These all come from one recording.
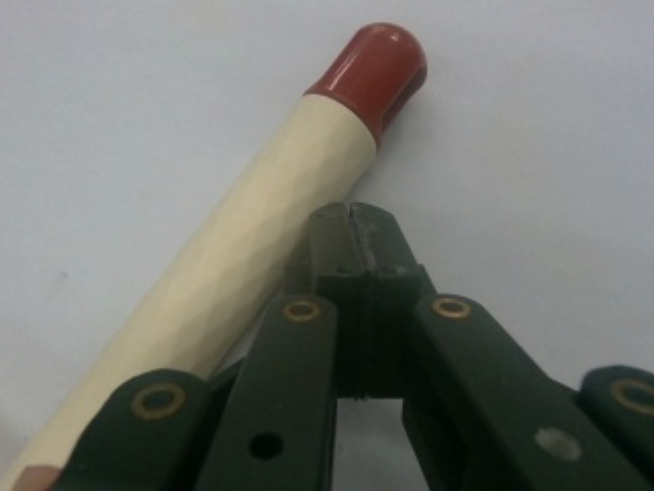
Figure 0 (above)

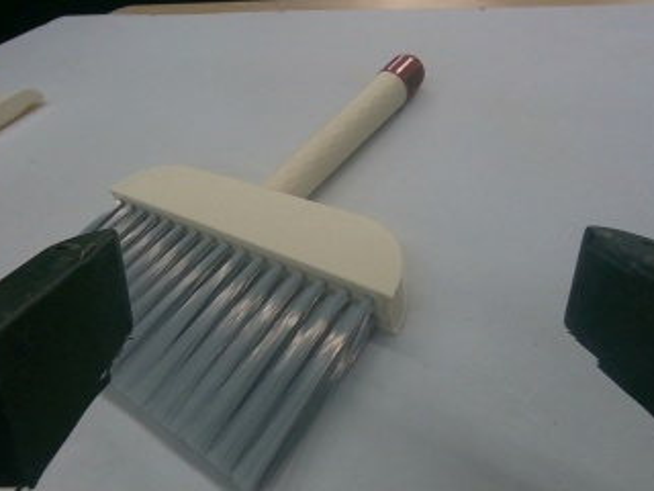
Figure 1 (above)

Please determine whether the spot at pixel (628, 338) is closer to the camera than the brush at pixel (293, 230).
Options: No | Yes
Yes
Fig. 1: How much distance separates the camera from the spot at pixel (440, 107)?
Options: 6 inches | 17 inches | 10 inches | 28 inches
10 inches
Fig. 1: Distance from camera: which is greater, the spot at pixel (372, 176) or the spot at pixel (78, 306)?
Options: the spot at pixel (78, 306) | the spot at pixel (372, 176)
the spot at pixel (372, 176)
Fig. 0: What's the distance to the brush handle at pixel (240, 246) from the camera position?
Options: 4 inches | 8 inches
4 inches
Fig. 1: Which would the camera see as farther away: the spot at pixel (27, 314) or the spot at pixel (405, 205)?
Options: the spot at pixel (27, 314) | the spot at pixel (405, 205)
the spot at pixel (405, 205)
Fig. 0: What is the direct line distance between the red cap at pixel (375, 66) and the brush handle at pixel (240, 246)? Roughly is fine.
2 inches
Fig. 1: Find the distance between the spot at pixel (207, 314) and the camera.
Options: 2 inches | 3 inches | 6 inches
6 inches
